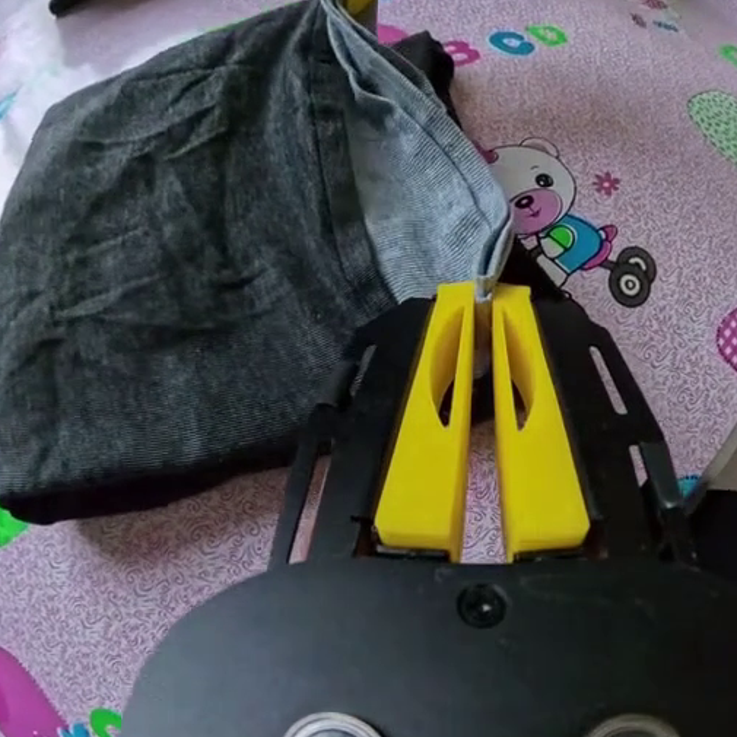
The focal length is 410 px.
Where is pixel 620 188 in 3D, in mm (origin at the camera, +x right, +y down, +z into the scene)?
(217, -156, 288)

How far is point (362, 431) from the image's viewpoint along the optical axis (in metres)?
0.085

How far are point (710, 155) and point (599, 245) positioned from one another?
0.751 ft

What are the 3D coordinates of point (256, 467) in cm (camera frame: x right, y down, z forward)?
(-6.9, 5.9, 24.8)

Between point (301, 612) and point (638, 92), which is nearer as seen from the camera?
point (301, 612)

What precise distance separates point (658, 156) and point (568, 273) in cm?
19.2

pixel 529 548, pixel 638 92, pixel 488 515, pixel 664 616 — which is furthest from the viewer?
pixel 638 92

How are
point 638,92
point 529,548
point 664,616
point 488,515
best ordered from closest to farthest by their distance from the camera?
point 664,616 → point 529,548 → point 488,515 → point 638,92

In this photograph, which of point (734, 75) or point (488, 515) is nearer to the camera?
point (488, 515)

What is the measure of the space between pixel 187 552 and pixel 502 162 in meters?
0.362

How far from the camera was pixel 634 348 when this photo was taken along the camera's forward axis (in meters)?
0.259

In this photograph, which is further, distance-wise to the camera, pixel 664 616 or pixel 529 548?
pixel 529 548

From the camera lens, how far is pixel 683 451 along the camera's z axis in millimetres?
240

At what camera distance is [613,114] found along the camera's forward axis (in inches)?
12.10

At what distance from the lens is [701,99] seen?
317 mm

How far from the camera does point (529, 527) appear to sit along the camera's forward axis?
2.56 inches

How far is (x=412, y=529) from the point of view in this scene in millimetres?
69

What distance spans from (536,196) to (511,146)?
0.054 meters

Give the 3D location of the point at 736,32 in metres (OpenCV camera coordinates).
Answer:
(0.642, -0.615, 0.366)

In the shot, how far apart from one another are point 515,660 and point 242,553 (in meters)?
0.229

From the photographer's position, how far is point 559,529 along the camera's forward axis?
0.207 feet

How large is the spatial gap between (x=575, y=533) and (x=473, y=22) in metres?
0.497

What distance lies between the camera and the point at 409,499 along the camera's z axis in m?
0.073
